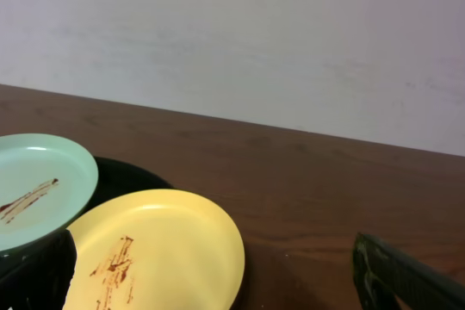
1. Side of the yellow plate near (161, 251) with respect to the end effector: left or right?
Left
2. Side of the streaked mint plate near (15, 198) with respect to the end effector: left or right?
Left
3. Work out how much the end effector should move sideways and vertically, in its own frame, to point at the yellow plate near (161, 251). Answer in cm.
4.8 centimetres to the left, then 13.1 centimetres down
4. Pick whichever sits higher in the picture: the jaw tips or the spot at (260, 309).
The jaw tips
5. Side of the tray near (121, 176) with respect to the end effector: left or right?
Left
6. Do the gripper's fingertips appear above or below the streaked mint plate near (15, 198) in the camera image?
Below
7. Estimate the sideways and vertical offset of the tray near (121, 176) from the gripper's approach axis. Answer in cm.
12.1 centimetres to the left, then 11.5 centimetres down
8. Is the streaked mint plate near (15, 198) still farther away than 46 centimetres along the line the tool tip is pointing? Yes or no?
No
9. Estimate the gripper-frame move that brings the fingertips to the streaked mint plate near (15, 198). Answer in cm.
22.6 centimetres to the left, then 10.9 centimetres down, then 19.7 centimetres forward
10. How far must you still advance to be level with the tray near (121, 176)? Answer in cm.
Approx. 26.1 centimetres
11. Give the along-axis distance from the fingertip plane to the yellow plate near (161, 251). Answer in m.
Approx. 0.139 metres
